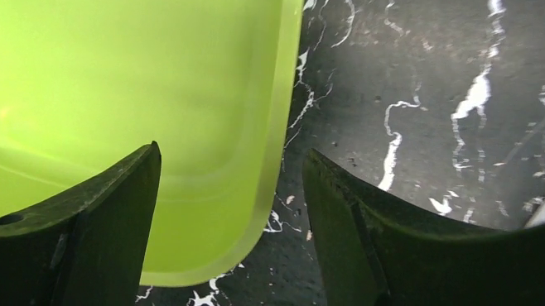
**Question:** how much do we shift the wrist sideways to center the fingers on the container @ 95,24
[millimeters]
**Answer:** Estimate: 95 millimeters to the left.

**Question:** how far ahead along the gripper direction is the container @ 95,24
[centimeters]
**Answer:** The container @ 95,24 is 12.3 centimeters ahead.

